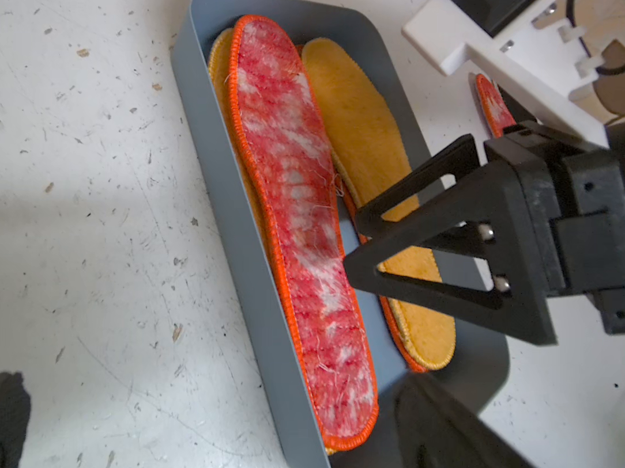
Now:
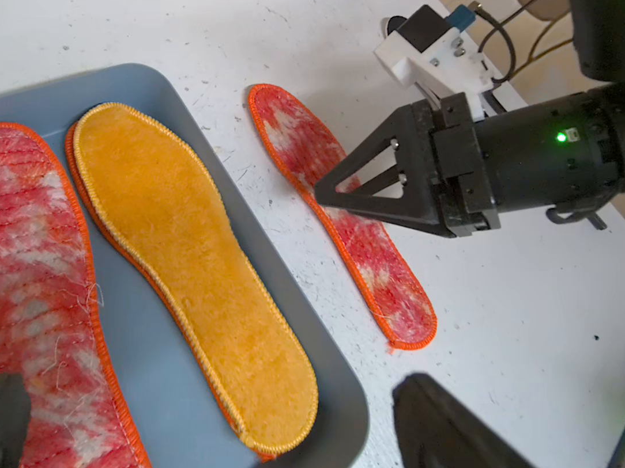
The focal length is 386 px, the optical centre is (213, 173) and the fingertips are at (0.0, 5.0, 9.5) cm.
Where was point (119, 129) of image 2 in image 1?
[337, 63]
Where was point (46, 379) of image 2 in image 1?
[304, 236]
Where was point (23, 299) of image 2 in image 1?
[288, 166]
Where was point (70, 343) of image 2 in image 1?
[320, 215]
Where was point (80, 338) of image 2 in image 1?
[325, 214]
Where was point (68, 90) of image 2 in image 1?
[303, 14]
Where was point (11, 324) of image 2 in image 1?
[281, 183]
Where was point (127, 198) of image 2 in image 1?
[338, 120]
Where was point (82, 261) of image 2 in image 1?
[327, 152]
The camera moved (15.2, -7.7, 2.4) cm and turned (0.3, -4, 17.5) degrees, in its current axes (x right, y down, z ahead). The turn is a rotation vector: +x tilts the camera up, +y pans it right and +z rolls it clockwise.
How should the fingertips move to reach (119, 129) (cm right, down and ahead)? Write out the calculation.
Same point in image 1: (337, 63)
Lens distortion: small
Without the rotation = (337, 63) rotated by (-0.3, 4, -17.5) degrees = (327, 26)
Disparity in x = 327 - 119 = 208 px
Pixels from centre = 327 - 213 = 114 px
Depth = (focal length × move right - pixels from centre × move ahead) / disparity = (386 × 15.2 - 114 × 2.4) / 208 = (5867.2 - 273.6) / 208 = 5593.6 / 208 = 26.9 cm
Right of the camera ≈ -6.6 cm
Down from the camera ≈ -2.9 cm
From the fingertips = (right, down, depth) - fingertips = (-6.6, -2.9, 26.9) - (0.0, 5.0, 9.5) = (-6.6, -7.9, 17.4) cm
Between the fingers? no
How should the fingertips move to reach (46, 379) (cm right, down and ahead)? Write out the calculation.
Same point in image 1: (304, 236)
Lens distortion: small
Without the rotation = (304, 236) rotated by (-0.3, 4, -17.5) degrees = (348, 204)
Disparity in x = 348 - 46 = 302 px
Pixels from centre = 348 - 213 = 135 px
Depth = (focal length × move right - pixels from centre × move ahead) / disparity = (386 × 15.2 - 135 × 2.4) / 302 = (5867.2 - 324) / 302 = 5543.2 / 302 = 18.4 cm
Right of the camera ≈ -8.0 cm
Down from the camera ≈ 9.2 cm
From the fingertips = (right, down, depth) - fingertips = (-8.0, 9.2, 18.4) - (0.0, 5.0, 9.5) = (-8.0, 4.2, 8.9) cm
Between the fingers? no
